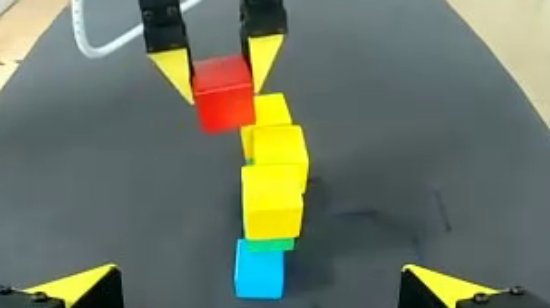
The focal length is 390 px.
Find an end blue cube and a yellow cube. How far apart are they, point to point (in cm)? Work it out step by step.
End blue cube: pixel (256, 269), depth ≈ 22.9 cm
Yellow cube: pixel (273, 200), depth ≈ 19.3 cm
Offset across the image ≈ 5.1 cm
Depth offset = 22.9 - 19.3 = 3.6 cm
Distance = √(offset across the image² + depth offset²) = √(5.1² + 3.6²) = 6.2 cm
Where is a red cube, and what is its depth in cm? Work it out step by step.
Location: (224, 96)
Edge pixels: (219, 59), (228, 129)
Span in the image = √((228 - 219)² + (129 - 59)²) = 71 px
Real span ≈ 4.0 cm
Depth = focal length · real span / span in the image = 390 · 4.0 / 71 = 22.0 cm
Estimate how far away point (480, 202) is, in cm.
29.6
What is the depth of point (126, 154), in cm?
33.8
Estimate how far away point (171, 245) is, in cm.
27.1
